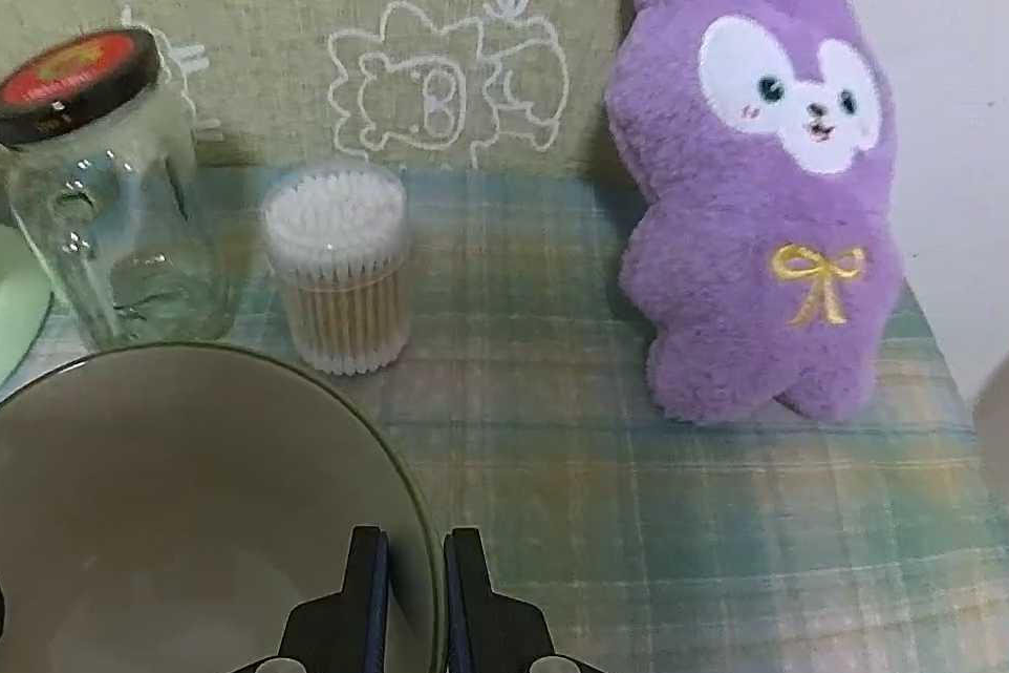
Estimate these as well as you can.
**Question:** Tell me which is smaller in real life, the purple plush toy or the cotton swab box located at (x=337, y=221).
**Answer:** the cotton swab box

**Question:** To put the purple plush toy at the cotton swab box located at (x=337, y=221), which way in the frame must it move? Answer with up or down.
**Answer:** down

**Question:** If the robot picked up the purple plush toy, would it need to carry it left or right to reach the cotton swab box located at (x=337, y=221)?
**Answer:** left

